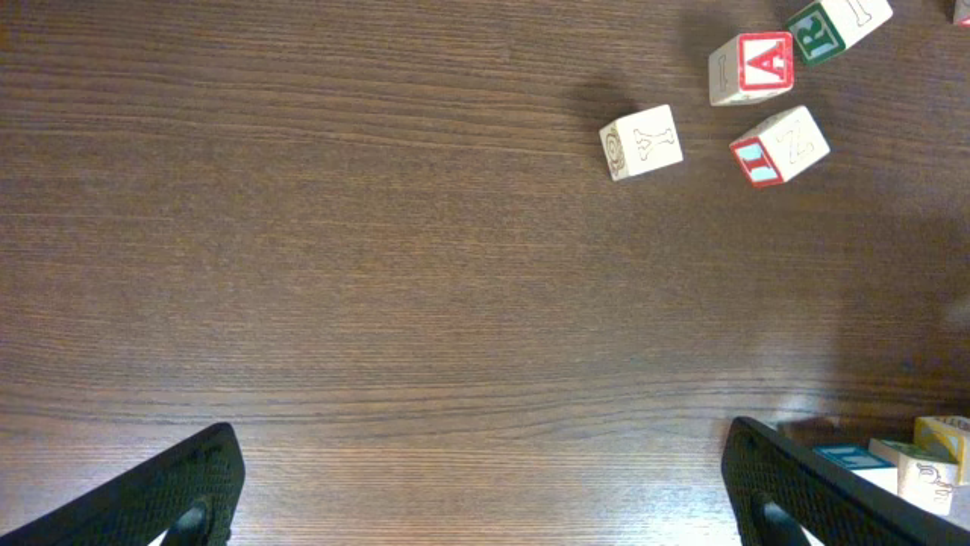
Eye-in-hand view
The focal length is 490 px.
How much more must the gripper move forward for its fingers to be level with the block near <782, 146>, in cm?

19.5 cm ahead.

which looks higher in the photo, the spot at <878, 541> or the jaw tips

In the photo, the jaw tips appear higher than the spot at <878, 541>.

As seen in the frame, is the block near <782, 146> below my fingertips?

No.

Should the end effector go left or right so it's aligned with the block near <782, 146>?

Right, that's it.

